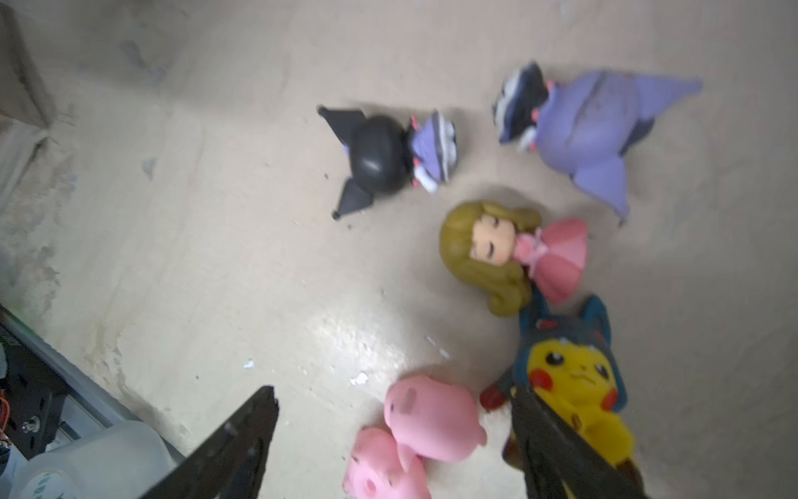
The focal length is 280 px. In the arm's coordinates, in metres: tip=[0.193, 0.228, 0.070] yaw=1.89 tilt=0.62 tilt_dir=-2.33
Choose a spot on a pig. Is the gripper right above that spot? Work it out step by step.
Pig: at (431, 419)
Where the gripper would land: (427, 354)
Gap right in the picture ≈ 0.007 m
Gap up in the picture ≈ -0.020 m
Picture right, in the arm's axes = (cos(yaw), sin(yaw)) = (cos(1.89), sin(1.89)) = (-0.314, 0.949)
Picture up, in the arm's axes = (-sin(yaw), cos(yaw)) = (-0.949, -0.314)
Move = gap right × picture right + gap up × picture up = 0.007 × (-0.314, 0.949) + (-0.020) × (-0.949, -0.314) = (0.017, 0.013) m
Target = tip + move = (0.193, 0.228) + (0.017, 0.013) = (0.210, 0.241) m
Distance to move = √(0.017² + 0.013²) = 0.021 m
Lined up (within 0.02 m)? 0.021 ≥ 0.02, so no
